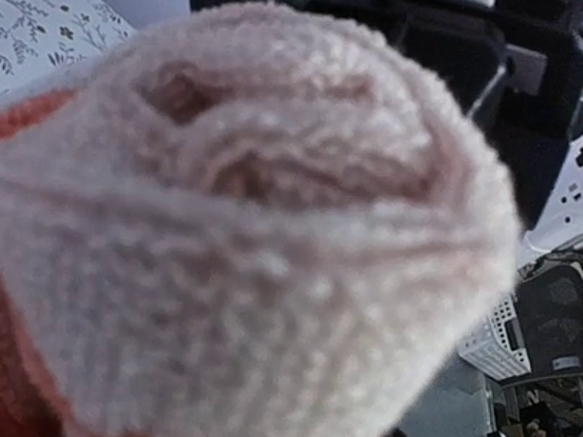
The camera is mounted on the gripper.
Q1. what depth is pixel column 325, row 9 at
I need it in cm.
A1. Approximately 9.1 centimetres.

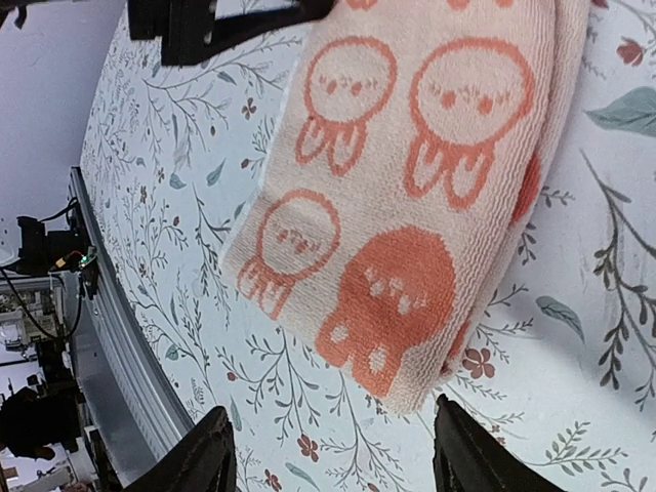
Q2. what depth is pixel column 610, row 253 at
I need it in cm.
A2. Approximately 9.6 centimetres.

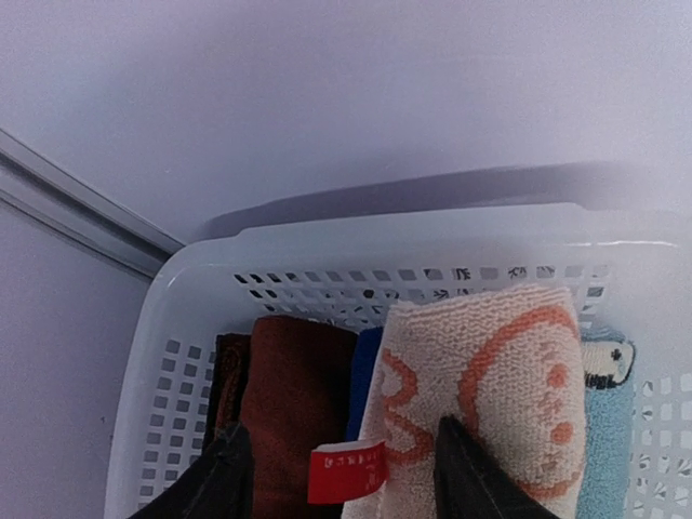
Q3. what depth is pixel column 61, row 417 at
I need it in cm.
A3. Approximately 17.0 centimetres.

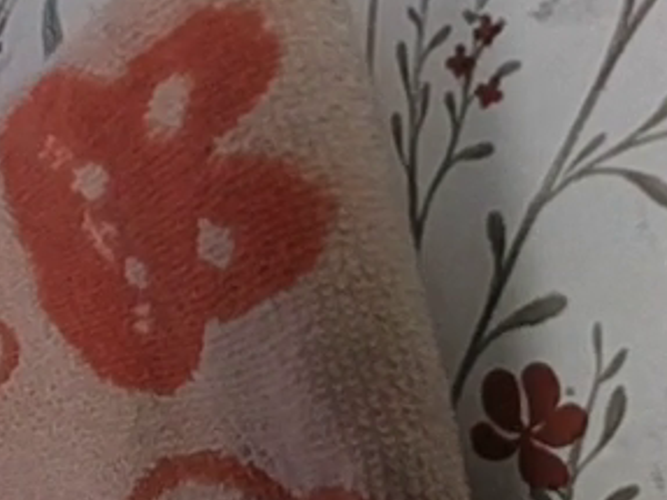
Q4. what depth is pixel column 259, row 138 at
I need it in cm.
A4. Approximately 10.2 centimetres.

